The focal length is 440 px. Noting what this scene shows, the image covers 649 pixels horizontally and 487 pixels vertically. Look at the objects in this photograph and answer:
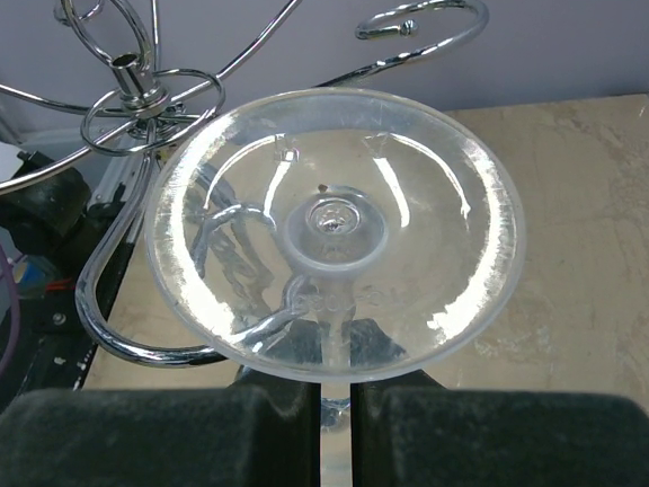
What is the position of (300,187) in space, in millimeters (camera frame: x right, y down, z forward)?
(-5, -11, 89)

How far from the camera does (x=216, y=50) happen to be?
645 millimetres

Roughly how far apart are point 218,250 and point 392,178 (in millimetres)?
36

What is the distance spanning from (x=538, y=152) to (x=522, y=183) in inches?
2.46

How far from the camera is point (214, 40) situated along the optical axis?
63.4 centimetres

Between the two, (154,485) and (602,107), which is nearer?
(154,485)

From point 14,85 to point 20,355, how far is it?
466 mm

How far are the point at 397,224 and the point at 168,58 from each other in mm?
683

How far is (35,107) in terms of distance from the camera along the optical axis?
2.472ft

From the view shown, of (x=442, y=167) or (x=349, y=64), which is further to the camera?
(x=349, y=64)

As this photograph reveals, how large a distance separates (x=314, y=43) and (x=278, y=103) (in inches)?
22.98

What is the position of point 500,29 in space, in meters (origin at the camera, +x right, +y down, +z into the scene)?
(0.238, -0.287, 0.592)

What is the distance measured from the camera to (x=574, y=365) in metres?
0.394

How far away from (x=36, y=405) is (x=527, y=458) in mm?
38

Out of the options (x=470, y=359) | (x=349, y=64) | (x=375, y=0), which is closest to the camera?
(x=470, y=359)

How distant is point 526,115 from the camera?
61.8 cm

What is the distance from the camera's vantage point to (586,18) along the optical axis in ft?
1.887

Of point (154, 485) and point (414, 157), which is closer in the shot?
point (154, 485)

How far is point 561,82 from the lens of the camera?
643 mm

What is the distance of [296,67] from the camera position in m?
0.654

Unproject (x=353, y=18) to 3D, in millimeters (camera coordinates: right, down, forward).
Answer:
(39, -299, 596)

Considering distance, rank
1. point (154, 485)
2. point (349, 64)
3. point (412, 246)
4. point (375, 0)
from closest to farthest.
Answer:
point (154, 485) → point (412, 246) → point (375, 0) → point (349, 64)

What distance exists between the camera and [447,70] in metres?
0.641
